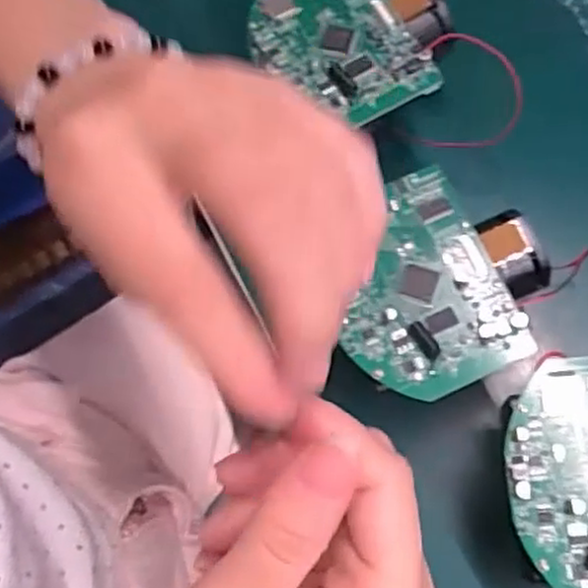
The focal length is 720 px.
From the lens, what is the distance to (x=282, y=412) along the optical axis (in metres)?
0.168

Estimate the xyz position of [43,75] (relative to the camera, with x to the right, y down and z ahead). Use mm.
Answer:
(-68, -61, 212)

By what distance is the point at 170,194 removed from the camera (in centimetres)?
15.4

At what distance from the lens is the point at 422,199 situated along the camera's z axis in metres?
0.306

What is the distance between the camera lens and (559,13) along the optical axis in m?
0.391

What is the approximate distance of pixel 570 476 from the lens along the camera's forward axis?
0.855 feet

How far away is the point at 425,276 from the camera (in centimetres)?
29.6

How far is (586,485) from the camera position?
0.259 m

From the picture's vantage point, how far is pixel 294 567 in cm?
16.4

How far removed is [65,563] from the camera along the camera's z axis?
35.1 centimetres

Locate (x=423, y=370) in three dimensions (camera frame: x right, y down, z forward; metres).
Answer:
(0.053, 0.030, 0.284)

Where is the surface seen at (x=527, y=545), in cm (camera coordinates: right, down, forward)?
(8.7, 9.2, 25.9)
